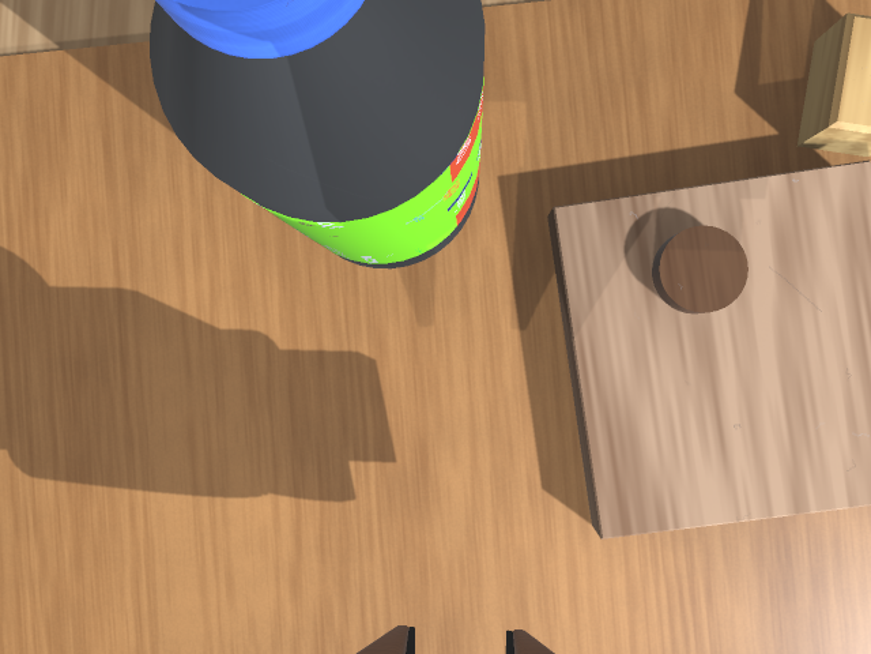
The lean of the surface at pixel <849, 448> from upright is 90°.
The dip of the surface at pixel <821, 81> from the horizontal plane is 90°.
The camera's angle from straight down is 3°.
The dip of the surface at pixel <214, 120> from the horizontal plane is 62°.
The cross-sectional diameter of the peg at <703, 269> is 23 millimeters.
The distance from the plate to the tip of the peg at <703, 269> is 8 millimeters.
